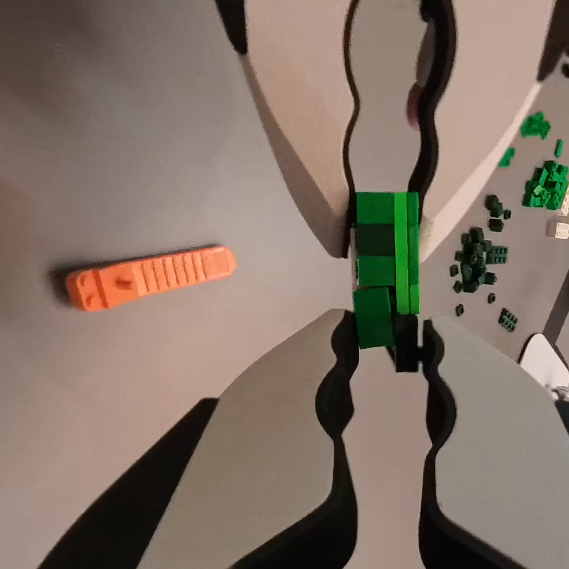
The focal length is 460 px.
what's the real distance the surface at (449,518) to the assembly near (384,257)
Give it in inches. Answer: 2.9
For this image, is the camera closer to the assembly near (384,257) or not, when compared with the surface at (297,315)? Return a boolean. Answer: true
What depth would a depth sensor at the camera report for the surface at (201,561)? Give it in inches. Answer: 2.5
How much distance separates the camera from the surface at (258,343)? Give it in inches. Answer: 10.5
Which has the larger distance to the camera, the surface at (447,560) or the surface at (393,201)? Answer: surface at (393,201)
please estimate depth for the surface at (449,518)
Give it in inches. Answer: 2.4
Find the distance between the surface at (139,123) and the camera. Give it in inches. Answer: 8.8
